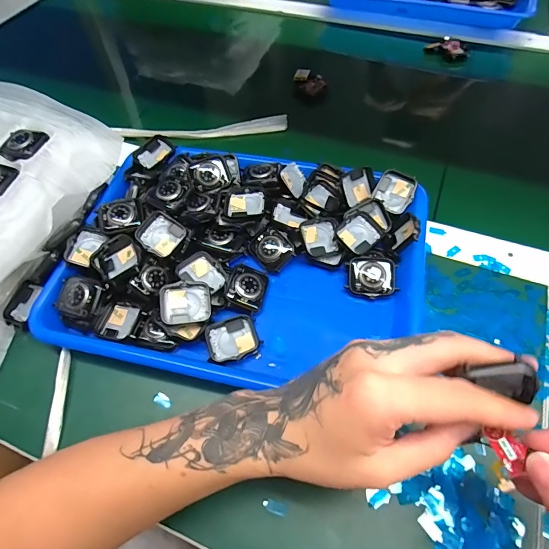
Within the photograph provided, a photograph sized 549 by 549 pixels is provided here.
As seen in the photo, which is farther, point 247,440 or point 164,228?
point 164,228

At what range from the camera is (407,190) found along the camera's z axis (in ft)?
1.271

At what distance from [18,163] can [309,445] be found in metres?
0.359

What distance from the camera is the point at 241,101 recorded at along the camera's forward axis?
1140 mm

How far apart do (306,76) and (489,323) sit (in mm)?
409

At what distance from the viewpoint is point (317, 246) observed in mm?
370

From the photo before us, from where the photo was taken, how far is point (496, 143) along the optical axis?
1.661 metres

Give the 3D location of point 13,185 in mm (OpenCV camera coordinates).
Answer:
(-239, -82, 345)

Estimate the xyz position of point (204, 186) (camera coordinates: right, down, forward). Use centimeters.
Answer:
(-7.3, -9.1, 39.1)

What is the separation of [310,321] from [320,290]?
0.033m

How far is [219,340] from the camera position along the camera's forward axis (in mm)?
335

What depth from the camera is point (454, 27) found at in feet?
1.956

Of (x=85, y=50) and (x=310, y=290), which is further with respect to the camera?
(x=85, y=50)

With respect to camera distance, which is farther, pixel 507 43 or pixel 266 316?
pixel 507 43

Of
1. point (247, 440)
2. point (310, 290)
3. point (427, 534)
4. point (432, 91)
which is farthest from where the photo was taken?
point (432, 91)

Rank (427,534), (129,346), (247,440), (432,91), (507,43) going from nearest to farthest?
(247,440) → (427,534) → (129,346) → (507,43) → (432,91)

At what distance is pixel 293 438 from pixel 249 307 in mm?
155

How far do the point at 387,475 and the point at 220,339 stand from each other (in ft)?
0.603

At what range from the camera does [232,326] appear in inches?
13.47

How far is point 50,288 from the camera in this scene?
0.344 m

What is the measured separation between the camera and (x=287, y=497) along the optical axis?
0.275 metres

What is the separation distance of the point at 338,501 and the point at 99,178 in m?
0.378

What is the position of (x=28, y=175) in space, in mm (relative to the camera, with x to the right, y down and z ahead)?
(-226, -91, 348)
